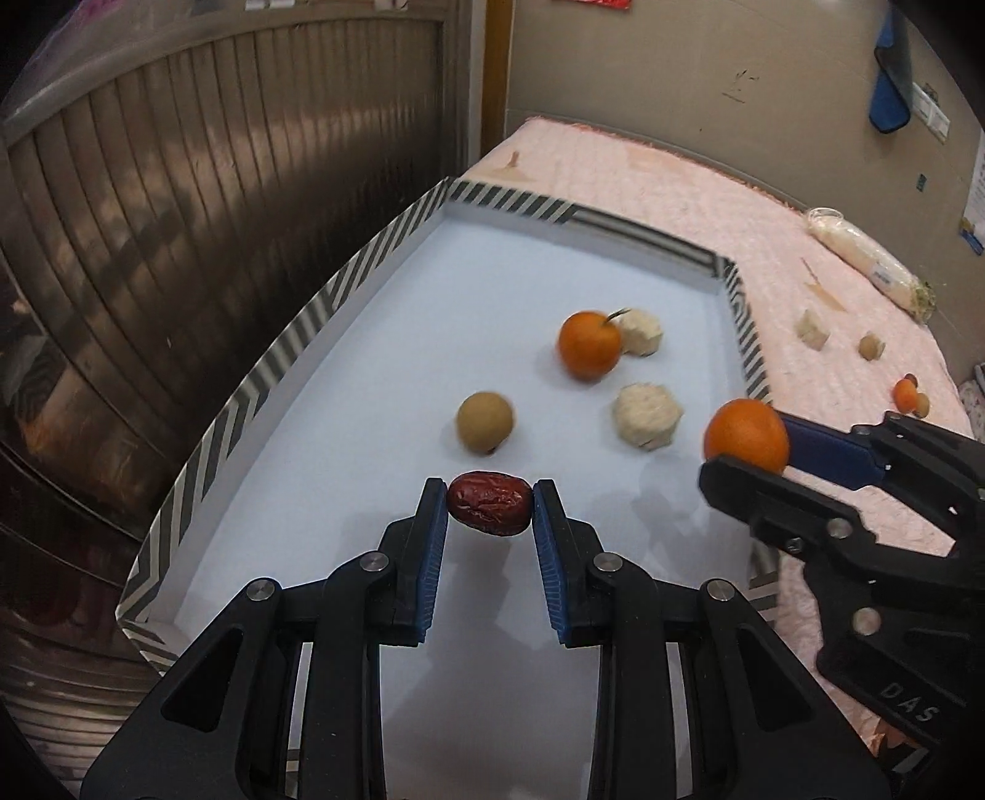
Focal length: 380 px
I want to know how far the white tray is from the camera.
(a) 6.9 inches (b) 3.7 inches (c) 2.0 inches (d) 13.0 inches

(a) 6.9 inches

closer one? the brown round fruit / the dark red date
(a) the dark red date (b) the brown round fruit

(a) the dark red date

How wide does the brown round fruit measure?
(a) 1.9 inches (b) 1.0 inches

(b) 1.0 inches

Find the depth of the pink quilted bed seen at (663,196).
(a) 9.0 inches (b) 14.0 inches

(b) 14.0 inches

